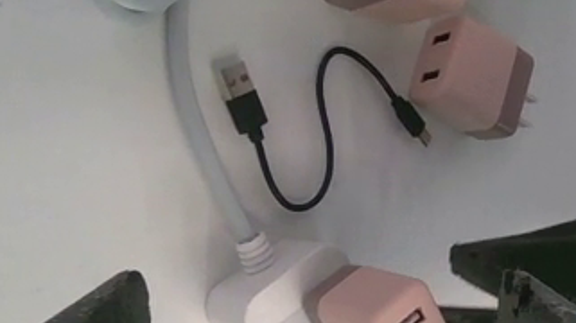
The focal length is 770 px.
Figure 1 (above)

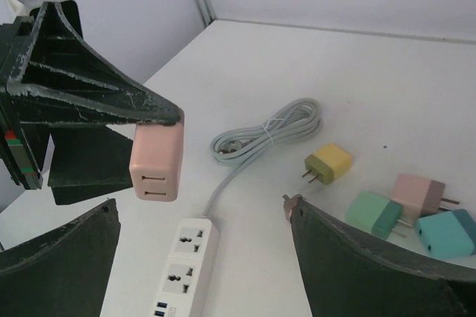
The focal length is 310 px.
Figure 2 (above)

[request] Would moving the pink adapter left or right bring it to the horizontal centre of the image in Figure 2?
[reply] right
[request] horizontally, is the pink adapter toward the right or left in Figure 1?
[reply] right
